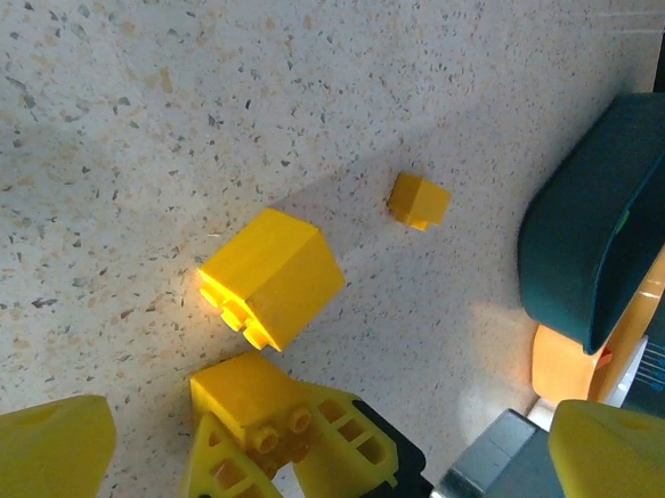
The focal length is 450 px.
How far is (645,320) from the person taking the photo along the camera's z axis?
58.4 centimetres

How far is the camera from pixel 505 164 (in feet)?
1.017

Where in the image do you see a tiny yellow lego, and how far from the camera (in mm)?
(419, 202), 226 mm

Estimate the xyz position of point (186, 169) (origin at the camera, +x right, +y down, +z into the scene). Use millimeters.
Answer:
(-50, -27, 151)

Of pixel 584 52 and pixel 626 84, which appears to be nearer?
pixel 584 52

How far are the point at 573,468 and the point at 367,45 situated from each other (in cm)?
16.9

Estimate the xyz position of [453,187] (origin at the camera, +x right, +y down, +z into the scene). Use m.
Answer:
(0.074, -0.037, 0.273)

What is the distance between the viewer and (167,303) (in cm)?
16.1

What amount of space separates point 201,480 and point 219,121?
12.1 centimetres

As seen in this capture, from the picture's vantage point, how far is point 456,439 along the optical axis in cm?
41.6

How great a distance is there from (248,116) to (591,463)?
0.142 meters

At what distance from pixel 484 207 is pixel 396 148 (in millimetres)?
112

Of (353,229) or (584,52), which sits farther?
(584,52)

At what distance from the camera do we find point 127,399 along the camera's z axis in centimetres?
16.1

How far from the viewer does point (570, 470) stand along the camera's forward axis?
3.39 inches

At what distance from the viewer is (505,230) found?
34.5 cm

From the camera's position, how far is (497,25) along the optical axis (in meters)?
0.252

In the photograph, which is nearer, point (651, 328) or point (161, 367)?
point (161, 367)
